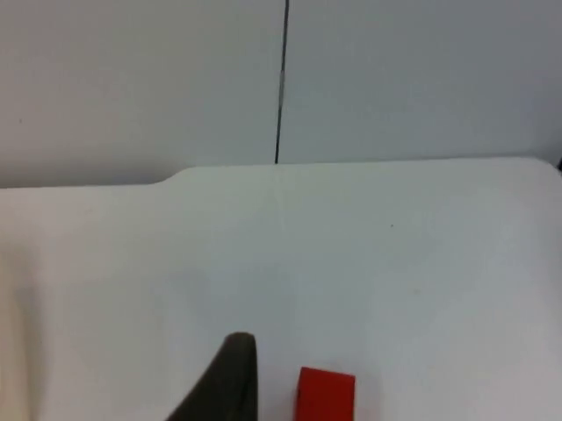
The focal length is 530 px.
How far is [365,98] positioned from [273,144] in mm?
125

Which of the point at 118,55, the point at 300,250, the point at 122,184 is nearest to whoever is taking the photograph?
the point at 118,55

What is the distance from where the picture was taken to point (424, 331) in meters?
0.551

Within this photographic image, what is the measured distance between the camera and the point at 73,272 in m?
0.575

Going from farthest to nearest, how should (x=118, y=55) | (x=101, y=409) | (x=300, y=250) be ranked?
1. (x=300, y=250)
2. (x=118, y=55)
3. (x=101, y=409)

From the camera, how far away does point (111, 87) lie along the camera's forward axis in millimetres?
573

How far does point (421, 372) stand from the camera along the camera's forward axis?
20.56 inches

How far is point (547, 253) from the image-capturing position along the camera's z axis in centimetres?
62.8

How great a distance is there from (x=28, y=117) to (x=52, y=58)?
9.1 centimetres

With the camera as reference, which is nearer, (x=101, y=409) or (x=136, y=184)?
(x=101, y=409)

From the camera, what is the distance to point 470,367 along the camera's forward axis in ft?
1.733

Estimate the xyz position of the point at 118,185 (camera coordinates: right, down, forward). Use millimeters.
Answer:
(-198, -50, 660)

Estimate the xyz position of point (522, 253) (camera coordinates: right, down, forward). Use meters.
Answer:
(0.280, 0.033, 0.625)

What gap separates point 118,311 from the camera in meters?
0.547

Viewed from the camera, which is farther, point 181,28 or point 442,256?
point 442,256

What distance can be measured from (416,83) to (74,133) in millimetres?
395

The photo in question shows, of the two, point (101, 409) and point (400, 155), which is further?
point (400, 155)

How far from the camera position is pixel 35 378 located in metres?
0.499

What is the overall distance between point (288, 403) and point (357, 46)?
365 millimetres

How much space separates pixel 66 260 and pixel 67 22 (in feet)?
0.801

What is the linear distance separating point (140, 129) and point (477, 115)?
40.7cm

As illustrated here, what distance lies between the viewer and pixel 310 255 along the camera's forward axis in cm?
60.6

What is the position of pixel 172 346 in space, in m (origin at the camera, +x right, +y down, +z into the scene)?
(-0.105, 0.119, 0.526)
